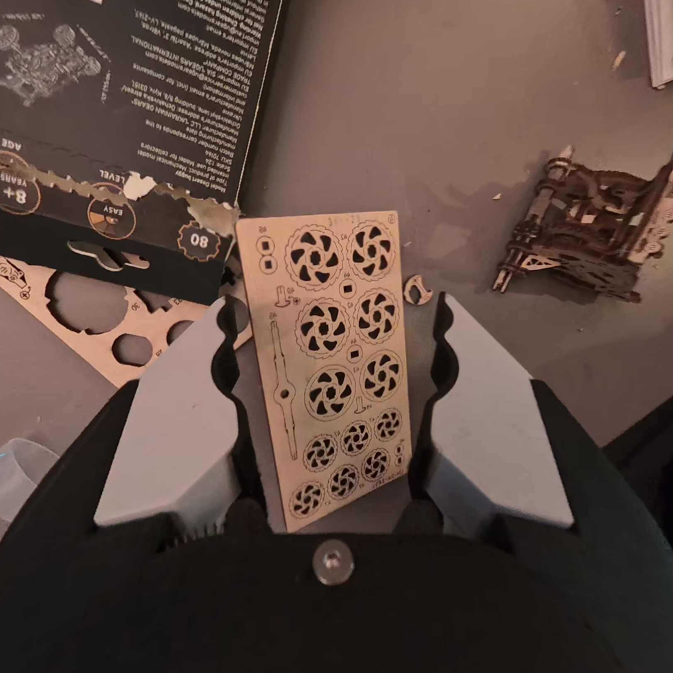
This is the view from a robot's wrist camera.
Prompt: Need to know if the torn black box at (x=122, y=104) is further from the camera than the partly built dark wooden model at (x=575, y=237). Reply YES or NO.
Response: NO

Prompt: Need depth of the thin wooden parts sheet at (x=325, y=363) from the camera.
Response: 166 millimetres

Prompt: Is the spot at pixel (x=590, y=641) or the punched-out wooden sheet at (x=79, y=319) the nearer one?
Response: the spot at pixel (x=590, y=641)

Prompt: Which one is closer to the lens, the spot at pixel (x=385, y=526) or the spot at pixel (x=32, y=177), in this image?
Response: the spot at pixel (x=32, y=177)

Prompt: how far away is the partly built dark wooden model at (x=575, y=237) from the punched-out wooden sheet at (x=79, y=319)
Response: 264 millimetres

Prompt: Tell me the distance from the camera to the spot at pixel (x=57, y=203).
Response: 130 millimetres

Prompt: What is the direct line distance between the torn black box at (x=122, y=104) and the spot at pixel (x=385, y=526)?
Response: 275 millimetres

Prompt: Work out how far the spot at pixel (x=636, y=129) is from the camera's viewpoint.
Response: 209 millimetres

